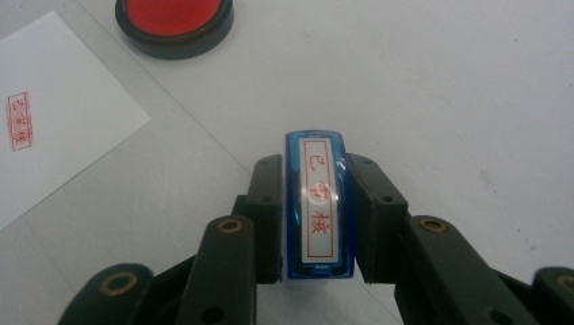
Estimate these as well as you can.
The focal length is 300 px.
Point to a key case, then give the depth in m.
This photo doesn't show any key case.
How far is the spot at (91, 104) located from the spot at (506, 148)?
~0.229 m
